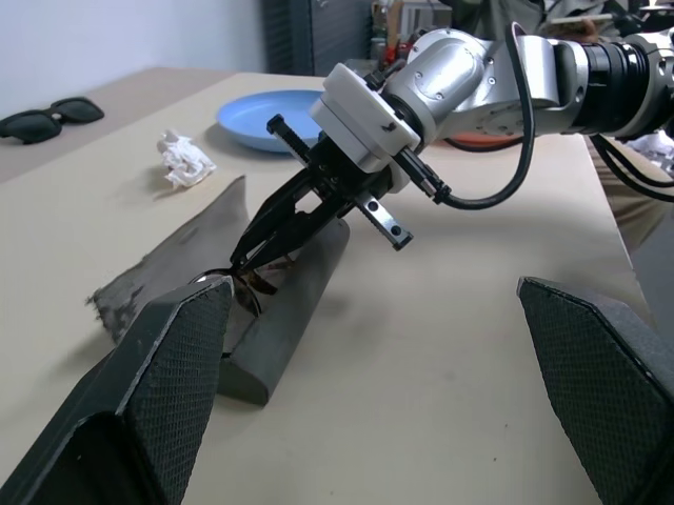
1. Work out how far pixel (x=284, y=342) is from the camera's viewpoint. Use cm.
22.8 cm
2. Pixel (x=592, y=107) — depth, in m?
0.269 m
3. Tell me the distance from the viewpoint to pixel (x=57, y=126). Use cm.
55.4 cm
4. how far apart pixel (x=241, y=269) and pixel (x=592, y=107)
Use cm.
24.9 cm
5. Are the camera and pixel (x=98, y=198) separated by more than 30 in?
nope
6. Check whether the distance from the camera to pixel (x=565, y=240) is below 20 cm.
nope
